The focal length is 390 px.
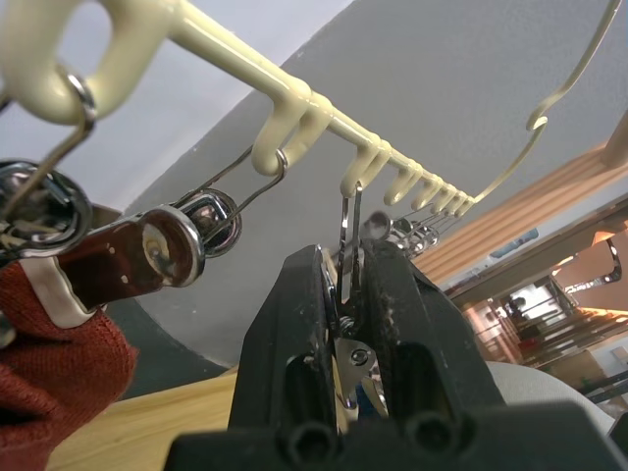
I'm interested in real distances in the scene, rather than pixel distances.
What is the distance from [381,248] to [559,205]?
1.349 ft

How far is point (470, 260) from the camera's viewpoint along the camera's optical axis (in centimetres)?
44.3

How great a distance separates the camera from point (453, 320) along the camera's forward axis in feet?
0.23

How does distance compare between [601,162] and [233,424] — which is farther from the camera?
[601,162]

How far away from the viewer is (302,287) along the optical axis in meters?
0.08

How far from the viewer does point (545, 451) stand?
1.79 inches

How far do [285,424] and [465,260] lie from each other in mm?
425

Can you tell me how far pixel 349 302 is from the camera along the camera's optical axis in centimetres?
9.2

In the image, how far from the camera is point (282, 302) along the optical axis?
0.08 meters

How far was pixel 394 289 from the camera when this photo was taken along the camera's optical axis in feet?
0.24

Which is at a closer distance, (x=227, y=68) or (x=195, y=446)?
(x=195, y=446)

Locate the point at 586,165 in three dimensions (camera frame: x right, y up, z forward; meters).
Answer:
(0.285, 0.070, 0.402)

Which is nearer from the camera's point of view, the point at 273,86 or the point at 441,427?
the point at 441,427

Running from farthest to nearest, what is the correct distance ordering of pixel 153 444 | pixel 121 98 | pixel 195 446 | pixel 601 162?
pixel 601 162
pixel 153 444
pixel 121 98
pixel 195 446

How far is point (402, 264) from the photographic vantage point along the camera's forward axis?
0.268 feet

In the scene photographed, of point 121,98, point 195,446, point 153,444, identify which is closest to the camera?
point 195,446

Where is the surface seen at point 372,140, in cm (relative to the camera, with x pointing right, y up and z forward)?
(1.7, 2.8, 11.6)

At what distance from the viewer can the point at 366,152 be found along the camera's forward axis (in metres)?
0.12

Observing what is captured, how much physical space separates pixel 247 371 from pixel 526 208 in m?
0.44

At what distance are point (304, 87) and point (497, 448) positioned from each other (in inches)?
3.19

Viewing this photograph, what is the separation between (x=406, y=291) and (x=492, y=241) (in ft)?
1.35

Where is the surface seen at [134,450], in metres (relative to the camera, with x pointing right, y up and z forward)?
(-0.121, -0.146, 0.254)

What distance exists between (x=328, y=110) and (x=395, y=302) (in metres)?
0.06
